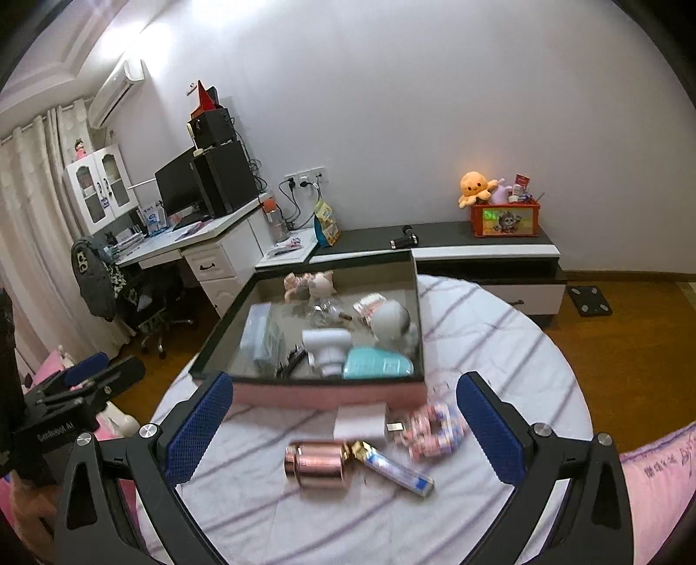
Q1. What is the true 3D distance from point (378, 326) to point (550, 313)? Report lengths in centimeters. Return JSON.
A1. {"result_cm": 120.2}

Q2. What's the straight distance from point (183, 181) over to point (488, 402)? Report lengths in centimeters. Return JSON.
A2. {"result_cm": 188.0}

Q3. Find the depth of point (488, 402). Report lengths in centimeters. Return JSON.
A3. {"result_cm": 8.0}

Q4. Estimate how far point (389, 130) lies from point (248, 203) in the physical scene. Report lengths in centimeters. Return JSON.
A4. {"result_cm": 83.8}

